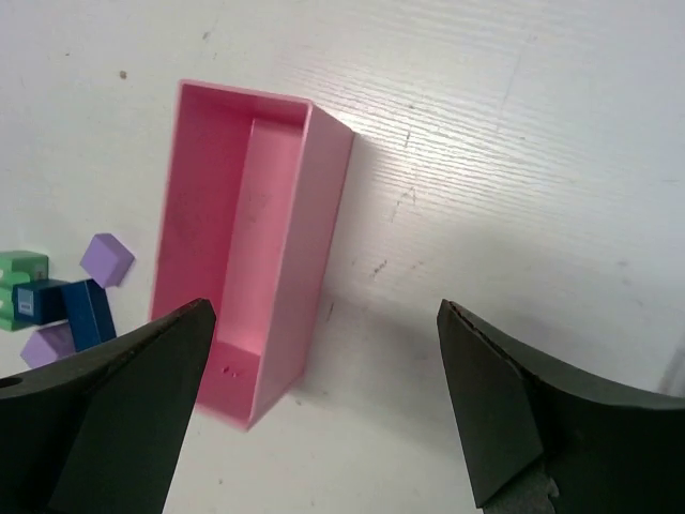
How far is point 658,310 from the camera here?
0.216 m

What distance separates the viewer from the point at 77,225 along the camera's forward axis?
33.3 centimetres

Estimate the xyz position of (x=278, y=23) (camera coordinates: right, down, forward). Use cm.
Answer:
(-4.0, -15.1, 26.1)

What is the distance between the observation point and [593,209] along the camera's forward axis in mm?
219

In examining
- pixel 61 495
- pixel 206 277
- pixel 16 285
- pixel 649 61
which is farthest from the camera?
pixel 16 285

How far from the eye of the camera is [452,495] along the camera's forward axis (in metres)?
0.263

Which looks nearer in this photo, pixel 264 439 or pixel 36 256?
pixel 264 439

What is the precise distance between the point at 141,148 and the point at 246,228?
10.4 cm

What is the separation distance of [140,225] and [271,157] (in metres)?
0.121

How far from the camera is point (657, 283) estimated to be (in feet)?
0.703

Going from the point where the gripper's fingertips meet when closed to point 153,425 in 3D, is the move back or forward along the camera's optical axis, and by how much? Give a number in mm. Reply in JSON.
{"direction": "back", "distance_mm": 45}

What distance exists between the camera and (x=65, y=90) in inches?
12.59

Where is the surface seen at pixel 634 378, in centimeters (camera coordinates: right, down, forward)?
(15.7, 6.2, 22.3)

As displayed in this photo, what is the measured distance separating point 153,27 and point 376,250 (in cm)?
22.0

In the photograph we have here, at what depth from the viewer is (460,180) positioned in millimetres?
238

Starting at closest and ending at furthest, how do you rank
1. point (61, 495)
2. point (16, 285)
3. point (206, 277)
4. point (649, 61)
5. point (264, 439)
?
1. point (61, 495)
2. point (649, 61)
3. point (206, 277)
4. point (264, 439)
5. point (16, 285)

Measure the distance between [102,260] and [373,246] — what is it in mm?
204

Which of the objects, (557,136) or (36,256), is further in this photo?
(36,256)

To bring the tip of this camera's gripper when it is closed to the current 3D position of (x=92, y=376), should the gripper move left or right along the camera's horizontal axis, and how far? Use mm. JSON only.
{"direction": "left", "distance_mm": 42}

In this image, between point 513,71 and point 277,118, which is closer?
point 513,71

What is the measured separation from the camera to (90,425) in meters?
0.078

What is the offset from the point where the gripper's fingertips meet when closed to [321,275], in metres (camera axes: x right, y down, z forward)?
(-0.007, -0.009, 0.117)

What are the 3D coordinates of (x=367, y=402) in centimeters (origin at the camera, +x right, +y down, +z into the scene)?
(1.6, 9.0, 27.3)

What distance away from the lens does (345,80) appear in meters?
0.252

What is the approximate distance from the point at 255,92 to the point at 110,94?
180mm

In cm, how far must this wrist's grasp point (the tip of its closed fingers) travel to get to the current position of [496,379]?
6.9

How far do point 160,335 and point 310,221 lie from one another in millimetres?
126
